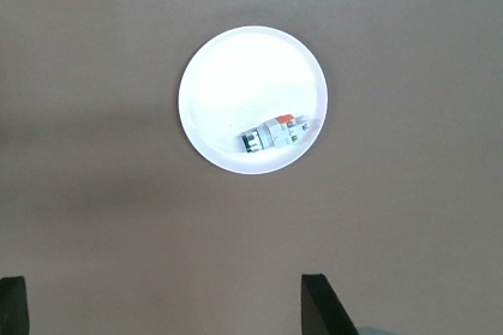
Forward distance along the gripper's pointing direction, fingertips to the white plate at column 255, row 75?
42.9 cm

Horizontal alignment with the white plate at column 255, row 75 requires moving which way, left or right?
right

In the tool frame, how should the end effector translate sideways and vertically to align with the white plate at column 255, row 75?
right: 9.0 cm; up: 5.9 cm

